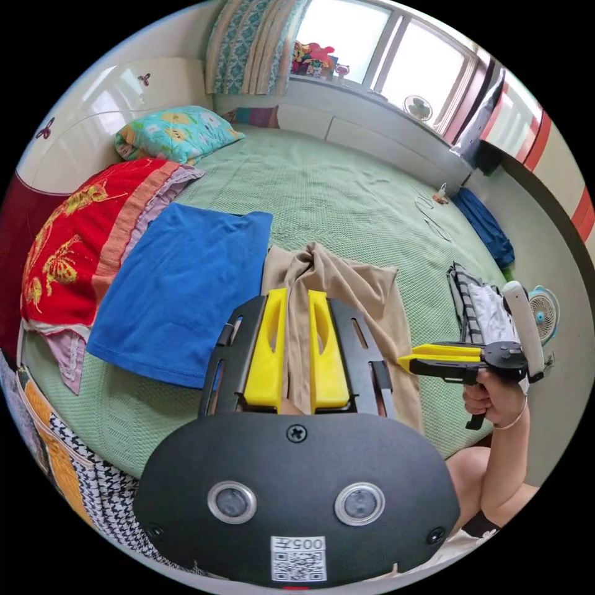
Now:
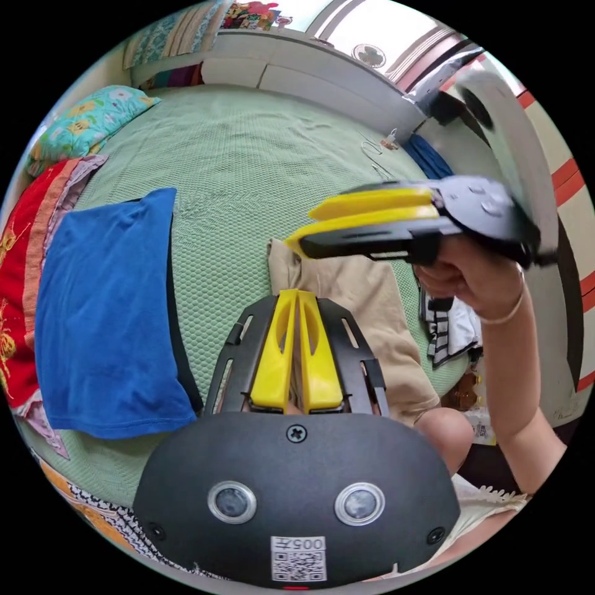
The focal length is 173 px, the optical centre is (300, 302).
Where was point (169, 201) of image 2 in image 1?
[269, 222]
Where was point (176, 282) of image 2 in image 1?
[267, 281]
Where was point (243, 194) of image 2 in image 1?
[322, 230]
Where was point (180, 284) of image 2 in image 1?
[270, 283]
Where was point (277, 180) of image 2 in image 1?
[348, 225]
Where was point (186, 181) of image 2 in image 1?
[277, 212]
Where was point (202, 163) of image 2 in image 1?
[289, 201]
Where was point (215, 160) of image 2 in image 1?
[300, 200]
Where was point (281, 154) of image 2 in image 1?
[350, 203]
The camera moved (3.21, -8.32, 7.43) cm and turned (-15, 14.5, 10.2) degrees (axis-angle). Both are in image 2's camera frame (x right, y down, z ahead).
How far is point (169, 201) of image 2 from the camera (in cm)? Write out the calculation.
Same point in image 1: (269, 222)
Lens distortion: too large to triangulate
Estimated depth ≈ 24.5 cm
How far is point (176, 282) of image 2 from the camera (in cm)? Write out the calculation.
Same point in image 1: (267, 281)
Lens distortion: too large to triangulate
Estimated depth ≈ 24.9 cm
